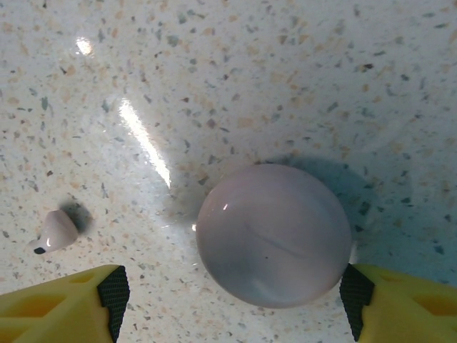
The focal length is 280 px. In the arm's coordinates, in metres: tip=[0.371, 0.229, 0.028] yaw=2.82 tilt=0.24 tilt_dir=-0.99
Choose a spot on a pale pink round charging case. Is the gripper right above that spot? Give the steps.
Pale pink round charging case: pixel (275, 234)
Going straight down, the gripper lands at: (233, 278)
Gap right in the picture: about 0.013 m
Gap up in the picture: about 0.018 m
Picture right, in the arm's axes = (cos(yaw), sin(yaw)) = (cos(2.82), sin(2.82)) = (-0.949, 0.316)
Picture up, in the arm's axes = (-sin(yaw), cos(yaw)) = (-0.316, -0.949)
Move = gap right * picture right + gap up * picture up = 0.013 * (-0.949, 0.316) + 0.018 * (-0.316, -0.949) = (-0.018, -0.013) m
Goal = tip + move = (0.371, 0.229) + (-0.018, -0.013) = (0.353, 0.216) m
Length of the move = sqrt((-0.018)^2 + (-0.013)^2) = 0.022 m
Lined up (within 0.02 m)? 0.022 >= 0.02, so no
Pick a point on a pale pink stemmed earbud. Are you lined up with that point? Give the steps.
Pale pink stemmed earbud: pixel (58, 230)
Going straight down, the gripper lands at: (233, 278)
Gap right in the picture: about -0.074 m
Gap up in the picture: about 0.007 m
Picture right, in the arm's axes = (cos(yaw), sin(yaw)) = (cos(2.82), sin(2.82)) = (-0.949, 0.316)
Picture up, in the arm's axes = (-sin(yaw), cos(yaw)) = (-0.316, -0.949)
Move = gap right * picture right + gap up * picture up = -0.074 * (-0.949, 0.316) + 0.007 * (-0.316, -0.949) = (0.068, -0.030) m
Goal = tip + move = (0.371, 0.229) + (0.068, -0.030) = (0.439, 0.199) m
Length of the move = sqrt(0.068^2 + (-0.030)^2) = 0.074 m
Lined up (within 0.02 m)? 0.074 >= 0.02, so no
